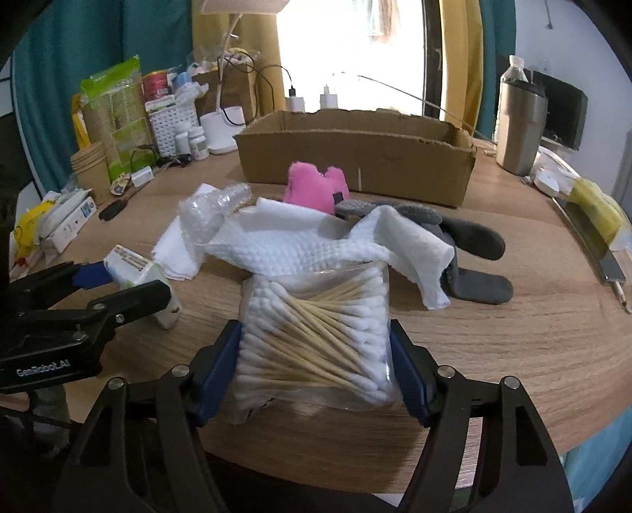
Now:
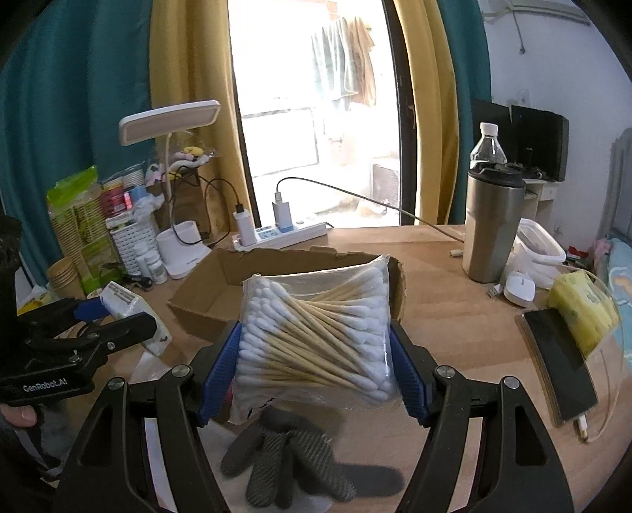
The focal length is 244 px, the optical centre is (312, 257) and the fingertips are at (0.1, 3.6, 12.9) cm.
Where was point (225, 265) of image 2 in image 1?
[284, 128]
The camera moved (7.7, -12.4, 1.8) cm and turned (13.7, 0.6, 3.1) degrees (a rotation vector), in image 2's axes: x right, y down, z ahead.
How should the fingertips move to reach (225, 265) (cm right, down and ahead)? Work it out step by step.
Match in image 1: (284, 128)
Lens distortion: too large to triangulate
Estimated depth: about 35.3 cm
Right of the camera: about -13.1 cm
Down from the camera: about 1.1 cm
Offset = (right, down, depth) - fingertips = (-13.1, 1.1, 35.3) - (0.1, 3.6, 12.9) = (-13.2, -2.5, 22.4) cm
Between the fingers? no
